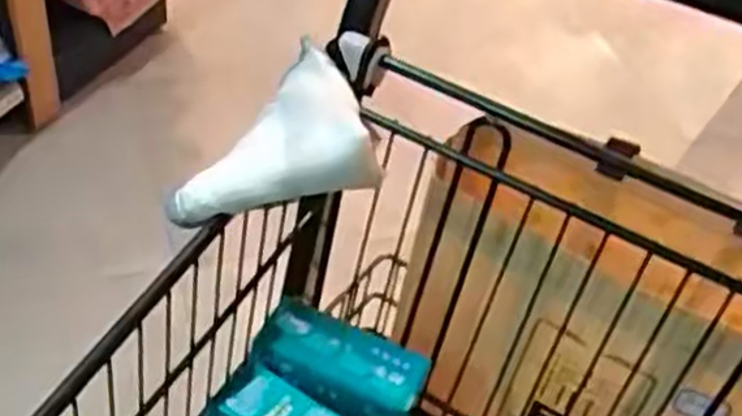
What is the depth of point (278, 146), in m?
0.54
